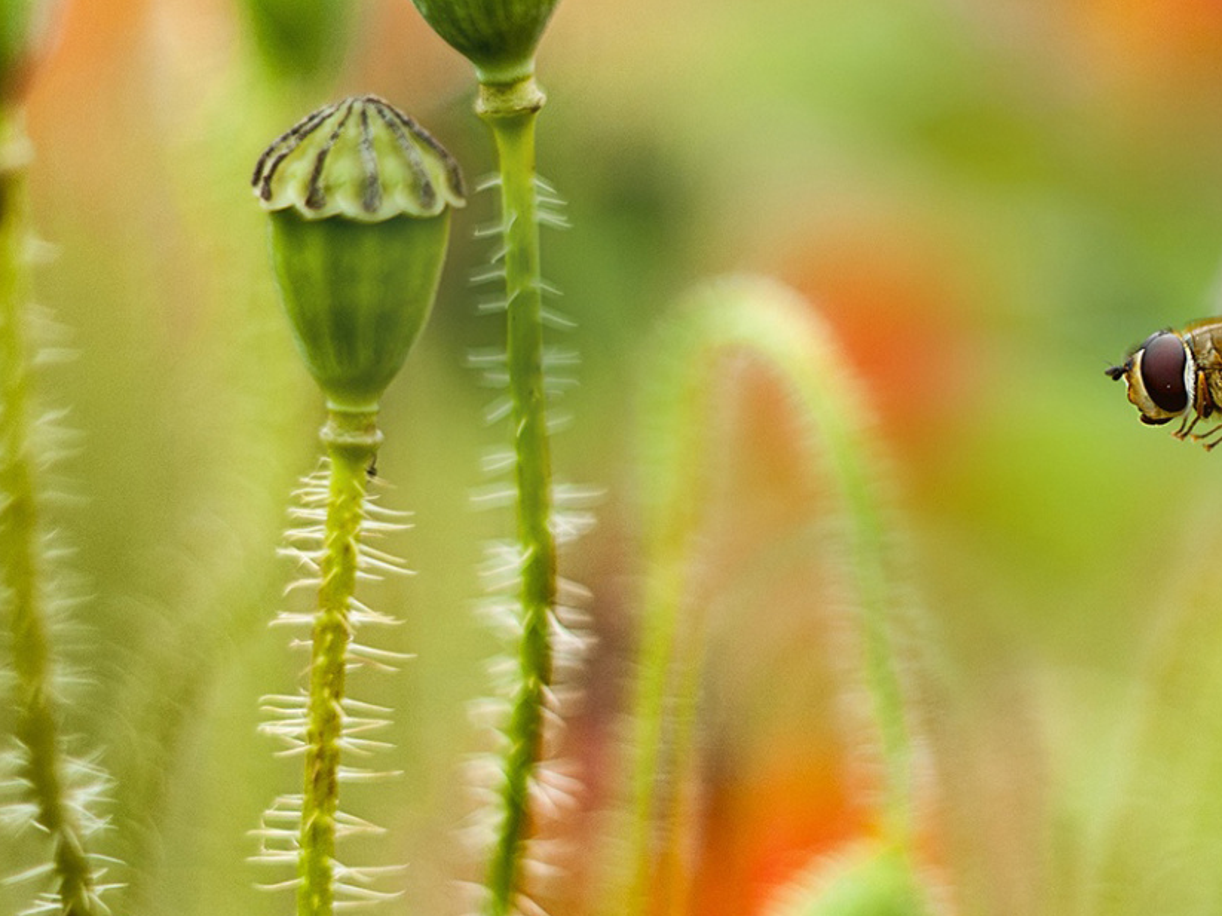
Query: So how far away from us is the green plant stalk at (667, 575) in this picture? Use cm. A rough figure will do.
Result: 16
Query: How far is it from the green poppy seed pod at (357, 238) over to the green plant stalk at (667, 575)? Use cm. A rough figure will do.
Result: 4
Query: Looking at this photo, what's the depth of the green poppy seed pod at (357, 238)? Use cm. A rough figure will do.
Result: 13
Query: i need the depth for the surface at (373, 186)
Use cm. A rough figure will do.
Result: 13
